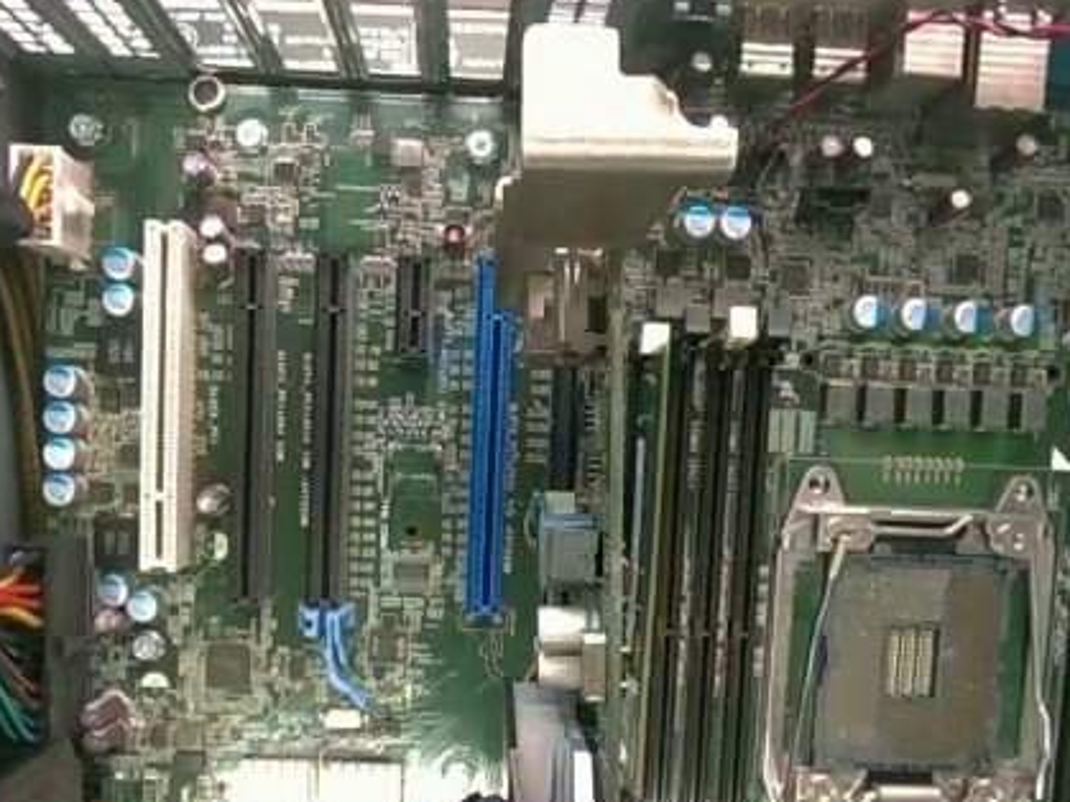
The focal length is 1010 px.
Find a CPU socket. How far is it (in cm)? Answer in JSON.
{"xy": [910, 667], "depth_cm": 27.0}
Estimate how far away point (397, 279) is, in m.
0.258
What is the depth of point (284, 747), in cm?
26.8
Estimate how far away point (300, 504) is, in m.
0.262
